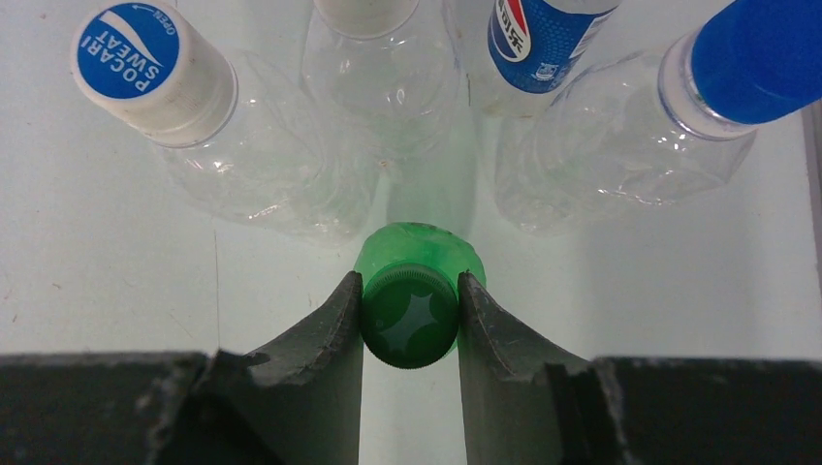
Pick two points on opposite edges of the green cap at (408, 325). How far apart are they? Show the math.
Actual size ≈ 3.0 cm
Endpoints: (404, 367), (416, 265)
Size in the image = sqrt((416 - 404)^2 + (367 - 265)^2) = 103 px
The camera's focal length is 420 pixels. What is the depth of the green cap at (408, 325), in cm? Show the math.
Distance from the camera = focal length * actual size / size in the image = 420 * 3.0 / 103 = 12.2 cm
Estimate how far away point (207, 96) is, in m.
0.107
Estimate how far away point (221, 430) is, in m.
0.046
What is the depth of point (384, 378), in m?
0.293
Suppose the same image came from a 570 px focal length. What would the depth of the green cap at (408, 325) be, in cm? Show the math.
Distance from the camera = focal length * actual size / size in the image = 570 * 3.0 / 103 = 16.6 cm
